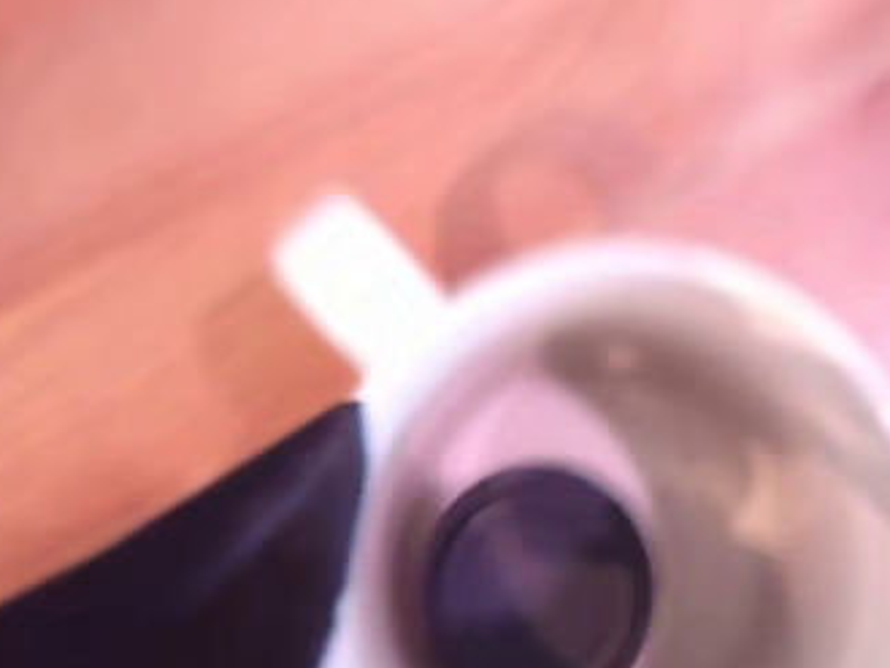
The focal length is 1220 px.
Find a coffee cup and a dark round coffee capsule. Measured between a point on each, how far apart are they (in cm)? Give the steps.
Coffee cup: pixel (658, 374), depth ≈ 22.2 cm
Dark round coffee capsule: pixel (539, 585), depth ≈ 21.7 cm
Difference in the image plane ≈ 4.2 cm
Depth difference = 22.2 - 21.7 = 0.5 cm
Total distance = sqrt(difference in the image plane^2 + depth difference^2) = sqrt(4.2^2 + 0.5^2) = 4.2 cm
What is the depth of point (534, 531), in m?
0.220
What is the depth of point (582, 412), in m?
0.227
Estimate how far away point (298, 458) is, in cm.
11.2
